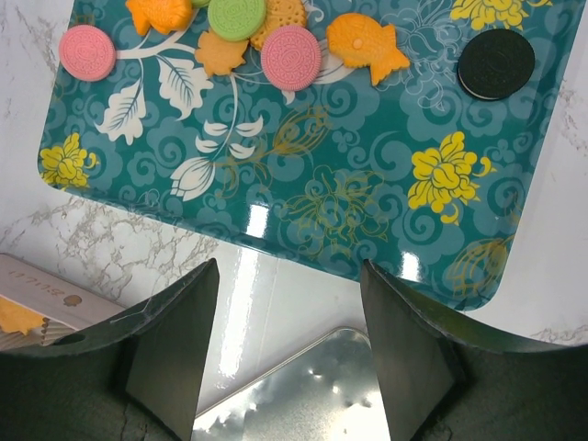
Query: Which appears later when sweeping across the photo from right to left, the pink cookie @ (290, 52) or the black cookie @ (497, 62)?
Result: The pink cookie.
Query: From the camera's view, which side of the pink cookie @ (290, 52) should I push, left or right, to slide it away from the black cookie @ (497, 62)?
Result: Right.
